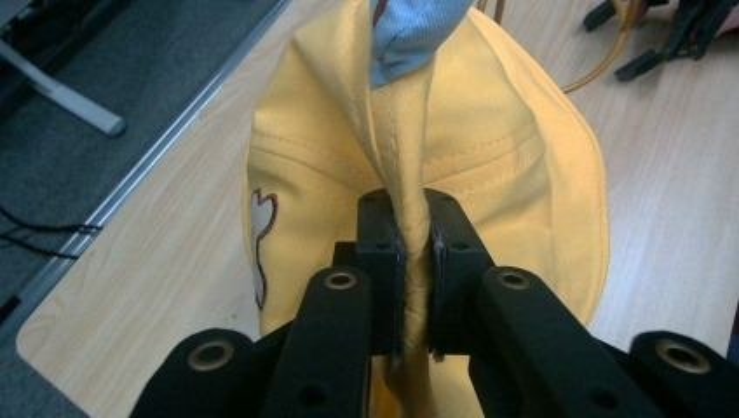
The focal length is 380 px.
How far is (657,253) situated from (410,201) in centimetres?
37.2

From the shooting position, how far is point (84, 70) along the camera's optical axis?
145.0cm

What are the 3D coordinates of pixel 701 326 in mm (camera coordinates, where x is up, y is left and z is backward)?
(-101, -286, -324)

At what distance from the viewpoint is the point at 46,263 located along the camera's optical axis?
3.731 feet

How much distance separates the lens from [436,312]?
0.273 ft

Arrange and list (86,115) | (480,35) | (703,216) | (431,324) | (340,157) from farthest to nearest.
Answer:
(86,115) > (703,216) > (480,35) > (340,157) > (431,324)

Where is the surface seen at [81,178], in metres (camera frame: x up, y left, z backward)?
(0.104, 0.960, -1.248)

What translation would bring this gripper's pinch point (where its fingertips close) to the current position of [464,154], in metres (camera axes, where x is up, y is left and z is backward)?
(0.028, -0.025, -0.025)

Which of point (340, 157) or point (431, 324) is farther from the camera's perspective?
point (340, 157)

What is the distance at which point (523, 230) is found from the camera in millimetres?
150

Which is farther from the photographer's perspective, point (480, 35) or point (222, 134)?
point (222, 134)

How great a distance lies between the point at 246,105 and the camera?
1.579ft

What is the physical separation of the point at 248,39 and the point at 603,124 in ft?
4.41

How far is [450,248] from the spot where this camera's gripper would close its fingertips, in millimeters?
35

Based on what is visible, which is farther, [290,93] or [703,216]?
[703,216]

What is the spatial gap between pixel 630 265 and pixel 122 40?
71.78 inches

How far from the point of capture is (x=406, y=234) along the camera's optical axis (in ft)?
0.29

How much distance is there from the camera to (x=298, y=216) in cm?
13.8

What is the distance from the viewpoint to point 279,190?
5.52 inches

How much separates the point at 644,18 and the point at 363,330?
0.58 metres

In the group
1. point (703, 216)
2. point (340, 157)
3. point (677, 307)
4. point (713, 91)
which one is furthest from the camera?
point (713, 91)

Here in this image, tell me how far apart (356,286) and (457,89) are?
101 mm

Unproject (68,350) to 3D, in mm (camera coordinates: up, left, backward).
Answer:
(-144, 306, -382)

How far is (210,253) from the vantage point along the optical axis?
15.99 inches

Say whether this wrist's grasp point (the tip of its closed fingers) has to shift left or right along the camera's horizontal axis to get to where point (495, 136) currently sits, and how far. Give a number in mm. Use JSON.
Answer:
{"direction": "right", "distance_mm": 38}

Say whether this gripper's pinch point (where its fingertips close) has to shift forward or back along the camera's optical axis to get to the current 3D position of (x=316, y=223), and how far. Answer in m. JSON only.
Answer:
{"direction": "forward", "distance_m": 0.025}
